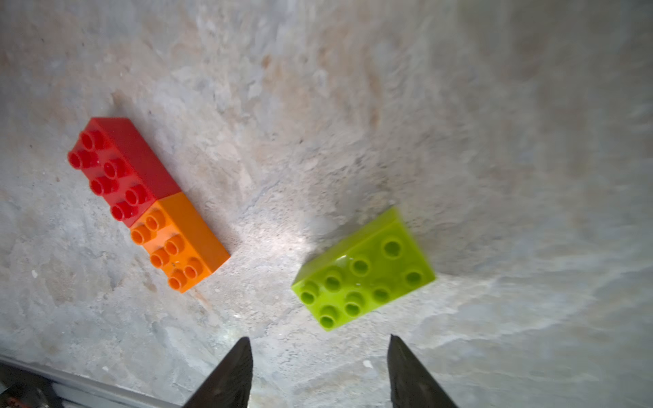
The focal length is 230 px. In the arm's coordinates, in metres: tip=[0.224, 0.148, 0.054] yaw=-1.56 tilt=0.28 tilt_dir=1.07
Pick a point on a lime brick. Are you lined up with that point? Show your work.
Lime brick: at (364, 270)
Where the gripper would land: (328, 310)
Error right in the picture: about 0.016 m
Error up in the picture: about 0.024 m
Picture right, in the arm's axes = (cos(yaw), sin(yaw)) = (cos(-1.56), sin(-1.56)) = (0.011, -1.000)
Picture up, in the arm's axes = (-sin(yaw), cos(yaw)) = (1.000, 0.011)
Move = error right * picture right + error up * picture up = 0.016 * (0.011, -1.000) + 0.024 * (1.000, 0.011) = (0.024, -0.016) m
Target = tip + move = (0.224, 0.148) + (0.024, -0.016) = (0.248, 0.132) m
Length of the move = sqrt(0.024^2 + (-0.016)^2) = 0.029 m
Lined up (within 0.02 m)? 0.029 >= 0.02, so no
